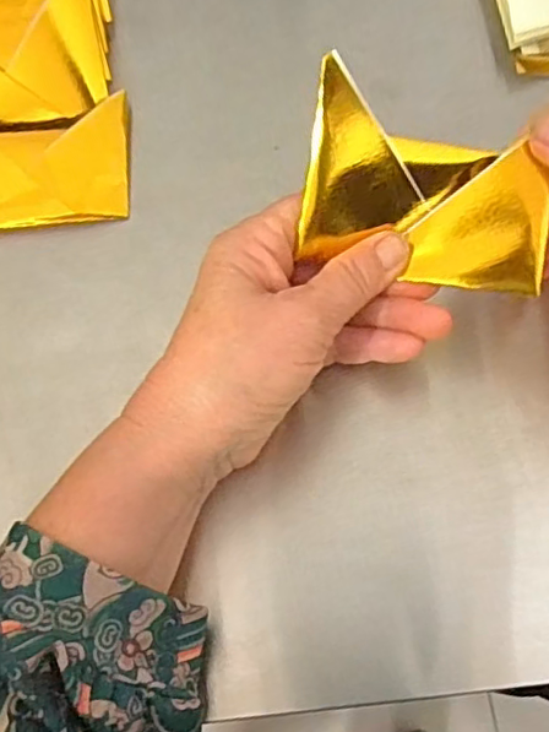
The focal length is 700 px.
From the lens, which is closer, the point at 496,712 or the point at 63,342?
the point at 63,342

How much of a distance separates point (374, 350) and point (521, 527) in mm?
96

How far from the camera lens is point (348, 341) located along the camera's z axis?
12.19 inches

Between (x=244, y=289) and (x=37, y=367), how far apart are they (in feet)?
0.426

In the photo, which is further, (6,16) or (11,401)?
(6,16)

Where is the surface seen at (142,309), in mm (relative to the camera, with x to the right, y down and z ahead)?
(-65, -26, 346)

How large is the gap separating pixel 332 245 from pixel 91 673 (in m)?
0.195

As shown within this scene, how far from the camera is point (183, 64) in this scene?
0.398m

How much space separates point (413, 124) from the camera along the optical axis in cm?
37.7

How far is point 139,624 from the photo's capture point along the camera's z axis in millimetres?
240

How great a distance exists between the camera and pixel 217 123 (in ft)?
1.254

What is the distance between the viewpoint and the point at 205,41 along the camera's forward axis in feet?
1.322

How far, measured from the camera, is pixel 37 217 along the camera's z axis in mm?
358

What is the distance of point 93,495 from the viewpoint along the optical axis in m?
0.241

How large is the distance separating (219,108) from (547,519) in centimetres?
26.0

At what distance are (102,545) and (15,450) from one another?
107 mm

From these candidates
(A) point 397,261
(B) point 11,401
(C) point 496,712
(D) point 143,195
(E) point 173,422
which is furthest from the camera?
(C) point 496,712

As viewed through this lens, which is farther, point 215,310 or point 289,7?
point 289,7

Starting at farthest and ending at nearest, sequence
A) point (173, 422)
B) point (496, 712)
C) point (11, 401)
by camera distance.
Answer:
point (496, 712) → point (11, 401) → point (173, 422)

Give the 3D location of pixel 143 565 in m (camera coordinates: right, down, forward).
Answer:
(-0.049, 0.075, 0.251)

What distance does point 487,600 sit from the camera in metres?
0.282

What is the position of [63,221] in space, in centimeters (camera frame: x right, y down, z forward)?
(-10.7, -7.1, 36.0)

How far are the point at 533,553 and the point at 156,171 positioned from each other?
261 mm
